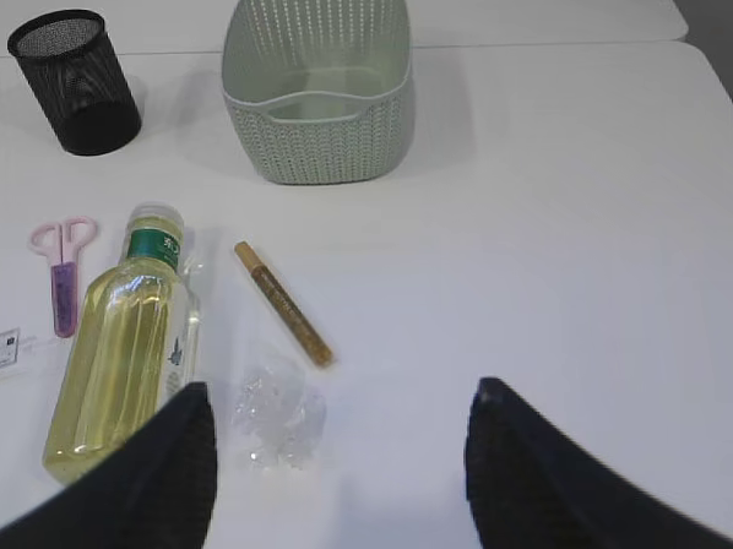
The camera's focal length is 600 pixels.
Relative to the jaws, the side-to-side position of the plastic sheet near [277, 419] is 3 cm left.
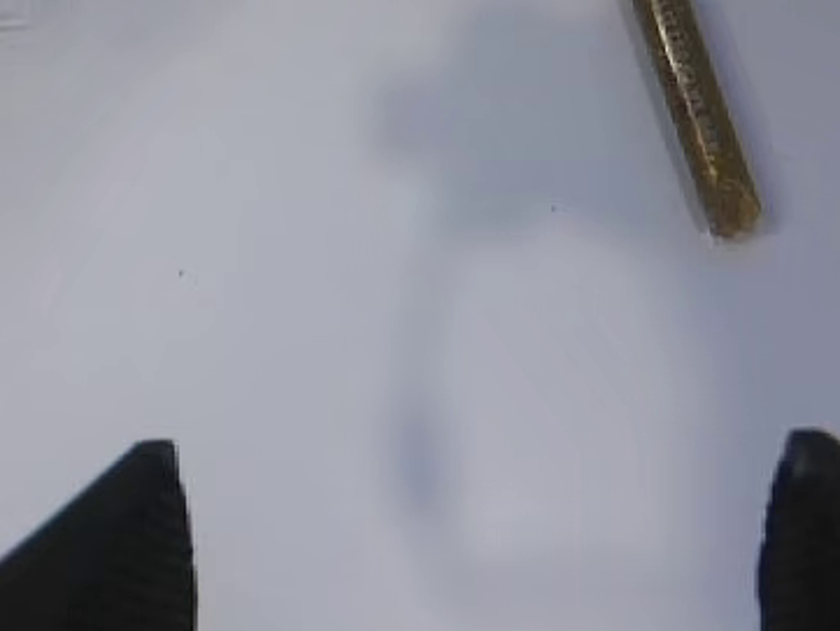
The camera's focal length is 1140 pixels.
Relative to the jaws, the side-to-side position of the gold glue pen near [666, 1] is 5 cm right.
